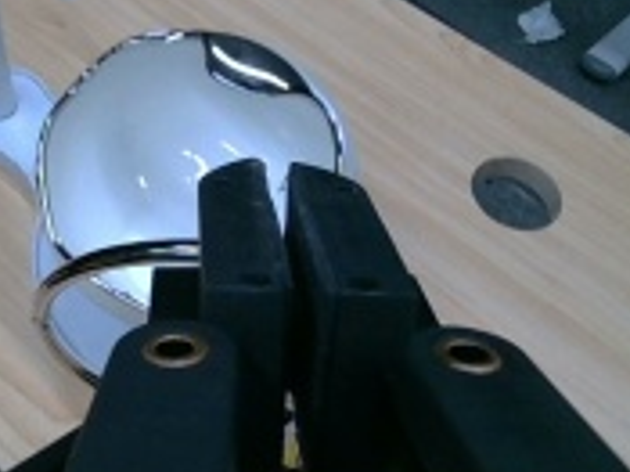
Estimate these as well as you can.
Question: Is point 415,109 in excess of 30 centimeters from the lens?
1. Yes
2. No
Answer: 1

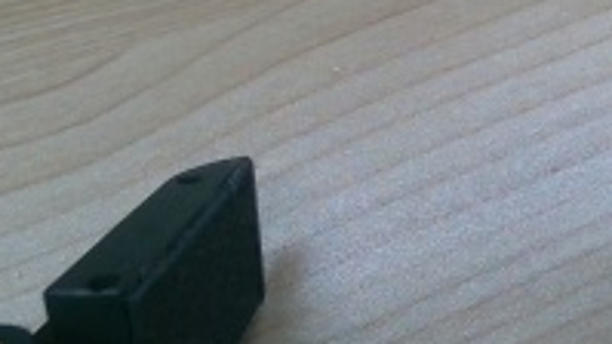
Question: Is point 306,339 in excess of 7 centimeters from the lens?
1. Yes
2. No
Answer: 1

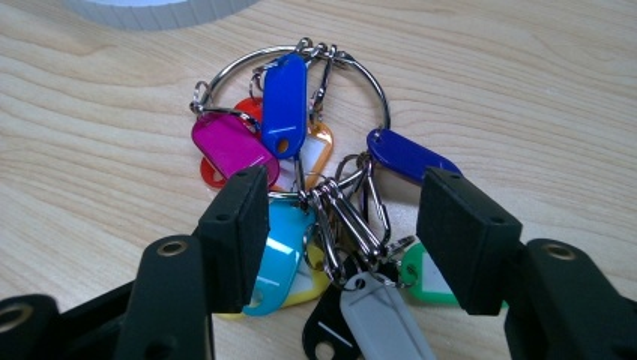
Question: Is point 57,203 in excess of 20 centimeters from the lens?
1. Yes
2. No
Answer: 2

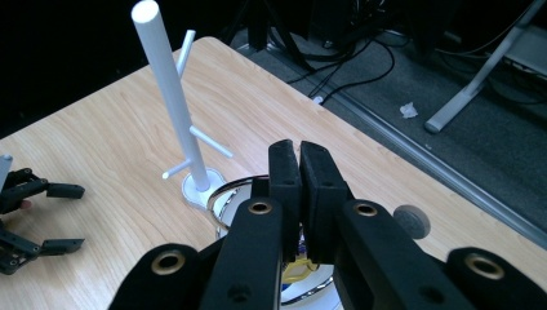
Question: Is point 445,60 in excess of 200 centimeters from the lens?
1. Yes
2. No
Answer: 2

